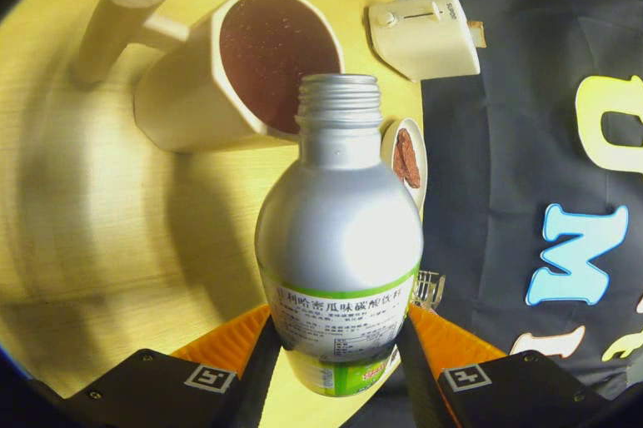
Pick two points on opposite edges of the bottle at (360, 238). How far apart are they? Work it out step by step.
True size ≈ 5.7 cm
Edges: (259, 216), (421, 252)
Size in pixels = sqrt((421 - 259)^2 + (252 - 216)^2) = 166 px
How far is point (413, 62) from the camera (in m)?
0.408
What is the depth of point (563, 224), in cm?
51.9
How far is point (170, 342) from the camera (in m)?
0.141
